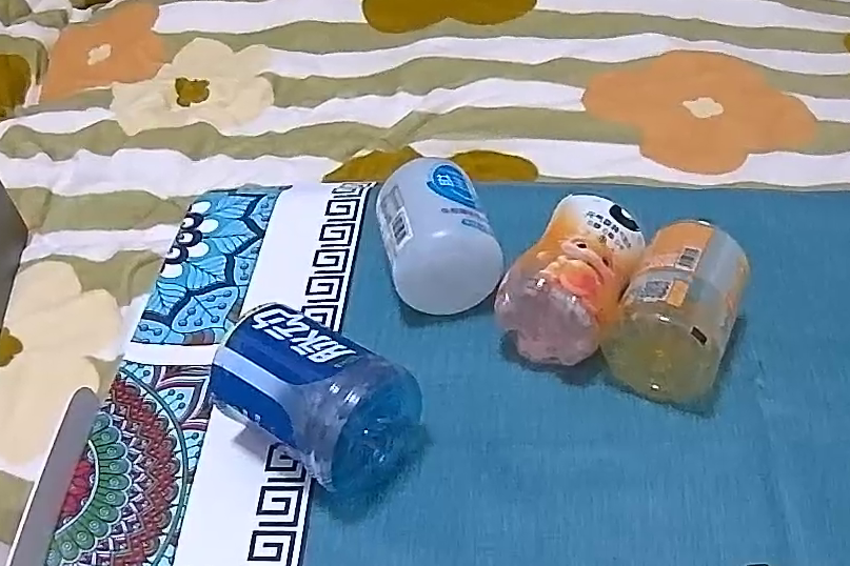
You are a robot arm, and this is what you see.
1. Suppose each object is pasted where the other one was. Is the yellow bottle at (678,314) now to the right or left of the blue bottle at (344,408)?
Left
2. If a zoomed-in crop is centered on the blue bottle at (344,408) and I want it on the yellow bottle at (678,314) instead, which way do I slide the crop, left or right?
Right
